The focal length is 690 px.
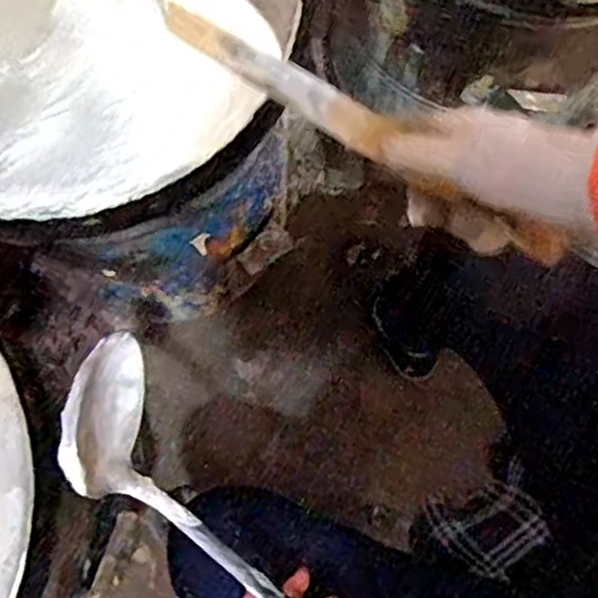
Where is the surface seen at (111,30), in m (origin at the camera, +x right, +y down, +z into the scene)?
(-0.142, -0.205, 0.521)

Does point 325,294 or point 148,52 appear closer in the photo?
point 148,52

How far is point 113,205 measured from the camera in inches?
20.01

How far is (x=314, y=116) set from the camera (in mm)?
494

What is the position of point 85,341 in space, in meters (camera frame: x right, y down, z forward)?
(-0.362, 0.071, 1.188)

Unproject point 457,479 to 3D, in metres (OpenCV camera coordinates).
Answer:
(0.254, 0.286, 1.101)

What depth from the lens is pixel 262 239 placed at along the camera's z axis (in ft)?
2.569

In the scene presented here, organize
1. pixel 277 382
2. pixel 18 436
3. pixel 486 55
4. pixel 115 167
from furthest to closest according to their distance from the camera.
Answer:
pixel 277 382 → pixel 486 55 → pixel 115 167 → pixel 18 436

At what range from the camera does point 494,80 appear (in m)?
0.720

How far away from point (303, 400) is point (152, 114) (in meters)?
0.713

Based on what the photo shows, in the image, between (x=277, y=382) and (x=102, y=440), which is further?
(x=277, y=382)

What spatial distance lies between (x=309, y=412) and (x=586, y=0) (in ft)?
2.514

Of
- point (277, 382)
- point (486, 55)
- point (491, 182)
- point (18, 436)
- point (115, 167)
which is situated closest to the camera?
point (491, 182)

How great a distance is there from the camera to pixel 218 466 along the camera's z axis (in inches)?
45.35

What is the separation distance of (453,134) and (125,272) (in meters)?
0.403

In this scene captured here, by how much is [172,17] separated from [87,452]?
31.6 centimetres

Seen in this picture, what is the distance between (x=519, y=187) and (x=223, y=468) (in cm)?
85.6

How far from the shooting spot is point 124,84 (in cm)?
52.0

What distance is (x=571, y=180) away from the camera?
15.87 inches

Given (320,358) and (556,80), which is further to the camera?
(320,358)

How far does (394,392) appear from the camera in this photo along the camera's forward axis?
1.144m

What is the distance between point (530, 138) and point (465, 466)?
2.580ft

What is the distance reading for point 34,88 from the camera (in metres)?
0.525
